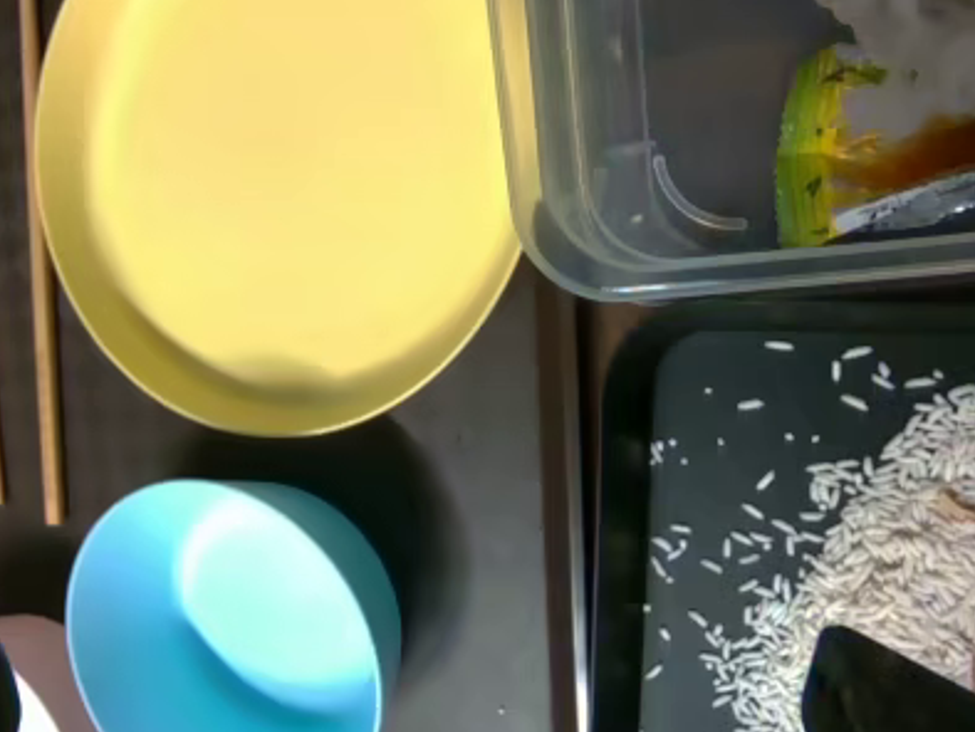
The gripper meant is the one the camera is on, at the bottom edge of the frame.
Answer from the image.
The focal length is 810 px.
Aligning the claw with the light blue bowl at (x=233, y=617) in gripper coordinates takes 6.2 cm to the left and 12.8 cm down.
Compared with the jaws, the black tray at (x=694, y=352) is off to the right.
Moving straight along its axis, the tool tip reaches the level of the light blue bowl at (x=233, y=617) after 17.5 cm.
